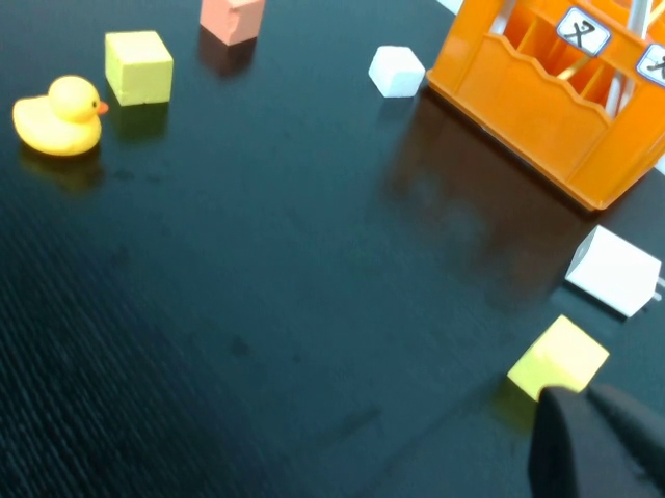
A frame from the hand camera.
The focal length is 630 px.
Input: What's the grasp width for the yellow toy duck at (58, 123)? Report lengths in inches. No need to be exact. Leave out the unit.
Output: 2
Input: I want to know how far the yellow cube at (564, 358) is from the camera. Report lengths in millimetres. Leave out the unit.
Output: 353
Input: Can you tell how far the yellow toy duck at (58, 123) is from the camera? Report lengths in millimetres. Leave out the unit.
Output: 375
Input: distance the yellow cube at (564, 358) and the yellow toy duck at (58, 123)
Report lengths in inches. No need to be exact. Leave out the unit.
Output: 13
